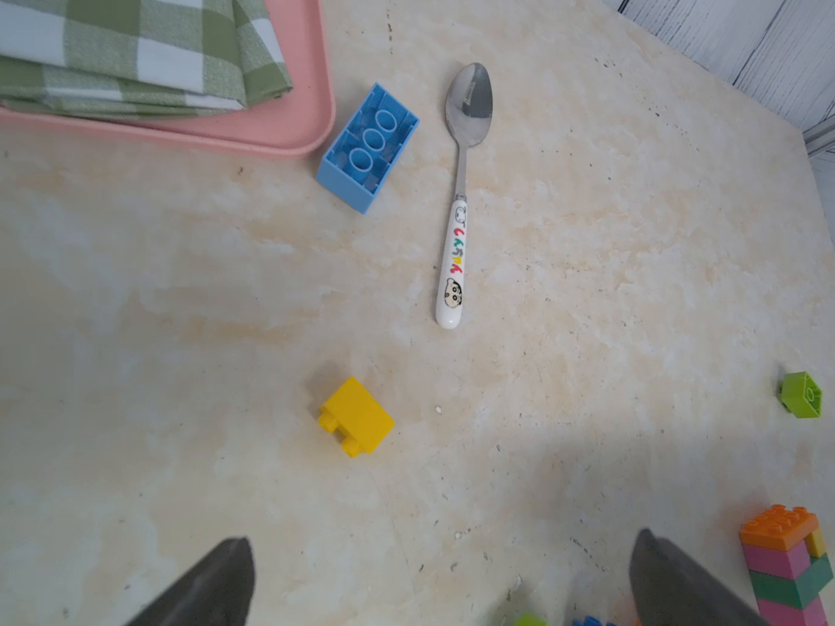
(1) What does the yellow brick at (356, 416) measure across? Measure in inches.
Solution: about 0.9 in
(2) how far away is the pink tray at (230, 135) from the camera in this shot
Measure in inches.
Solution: about 8.2 in
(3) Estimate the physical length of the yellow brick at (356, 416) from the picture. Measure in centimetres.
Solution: about 3.1 cm
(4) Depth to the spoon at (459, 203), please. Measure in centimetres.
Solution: about 26.5 cm
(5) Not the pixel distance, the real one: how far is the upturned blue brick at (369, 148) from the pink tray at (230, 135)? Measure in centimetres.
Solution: about 7.1 cm
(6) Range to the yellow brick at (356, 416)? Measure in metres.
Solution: about 0.195 m
